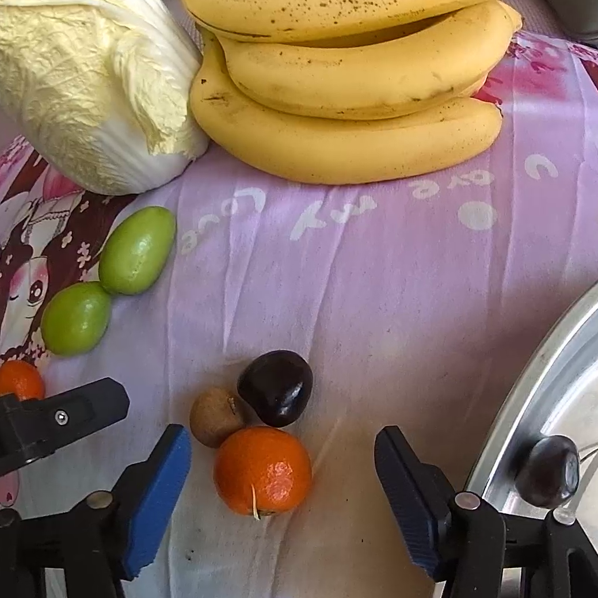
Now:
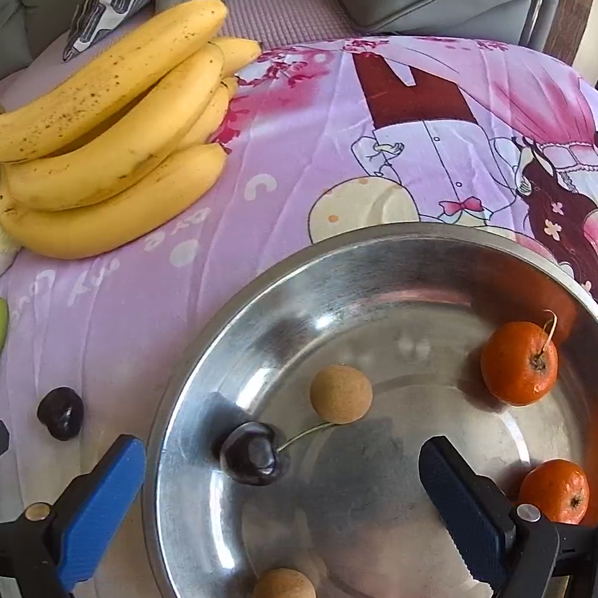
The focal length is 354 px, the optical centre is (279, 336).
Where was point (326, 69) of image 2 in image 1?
[563, 67]
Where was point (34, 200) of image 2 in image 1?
[275, 90]
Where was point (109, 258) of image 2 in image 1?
[356, 194]
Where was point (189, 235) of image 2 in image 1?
[476, 196]
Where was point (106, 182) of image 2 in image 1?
[394, 97]
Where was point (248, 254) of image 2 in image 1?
[552, 240]
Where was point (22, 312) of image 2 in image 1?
[203, 235]
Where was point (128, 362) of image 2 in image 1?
[400, 333]
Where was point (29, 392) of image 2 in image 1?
[210, 347]
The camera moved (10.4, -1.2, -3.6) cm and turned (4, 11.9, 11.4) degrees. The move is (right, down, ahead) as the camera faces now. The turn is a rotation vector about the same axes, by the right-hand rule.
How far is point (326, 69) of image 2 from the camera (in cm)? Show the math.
Match in image 1: (563, 67)
Lens distortion: too large to triangulate
Estimated depth ≈ 23.5 cm
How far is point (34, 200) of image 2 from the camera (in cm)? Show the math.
Match in image 1: (275, 90)
Lens distortion: too large to triangulate
Estimated depth ≈ 17.1 cm
